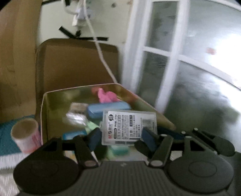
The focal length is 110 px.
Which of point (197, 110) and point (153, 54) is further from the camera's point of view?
point (153, 54)

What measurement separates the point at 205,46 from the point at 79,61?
447 mm

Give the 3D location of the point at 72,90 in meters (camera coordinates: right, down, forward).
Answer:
(-0.183, -0.048, 0.373)

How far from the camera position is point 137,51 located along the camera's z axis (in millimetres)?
505

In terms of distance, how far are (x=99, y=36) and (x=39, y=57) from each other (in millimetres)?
254

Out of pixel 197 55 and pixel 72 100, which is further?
pixel 72 100

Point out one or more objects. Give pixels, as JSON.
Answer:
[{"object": "paper-wrapped roll", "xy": [25, 134]}, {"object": "white cable", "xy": [100, 51]}, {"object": "teal cloth", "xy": [7, 135]}, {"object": "white-framed glass door", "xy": [165, 53]}, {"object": "blue sponge block", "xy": [108, 109]}, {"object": "gold tin box", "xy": [45, 114]}]

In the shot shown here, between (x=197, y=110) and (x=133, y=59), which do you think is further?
(x=133, y=59)

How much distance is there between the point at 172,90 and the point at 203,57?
0.176 metres

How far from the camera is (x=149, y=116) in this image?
17.2 centimetres

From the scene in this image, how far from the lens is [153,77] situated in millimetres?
486

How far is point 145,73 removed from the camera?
0.520m

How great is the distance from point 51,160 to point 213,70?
41.3cm

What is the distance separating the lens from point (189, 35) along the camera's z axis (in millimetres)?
290

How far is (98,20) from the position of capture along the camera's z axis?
0.359m

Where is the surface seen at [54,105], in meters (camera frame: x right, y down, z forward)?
(-0.247, 0.007, 0.348)

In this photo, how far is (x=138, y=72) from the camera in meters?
0.540

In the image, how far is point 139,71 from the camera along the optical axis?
21.17 inches
